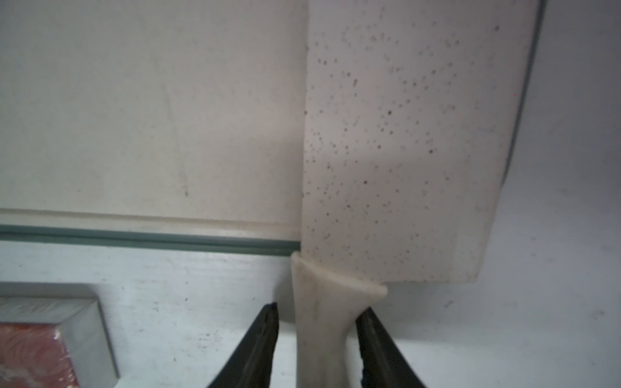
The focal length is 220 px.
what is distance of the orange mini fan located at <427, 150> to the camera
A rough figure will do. can't see any orange mini fan
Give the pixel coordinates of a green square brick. not in the image
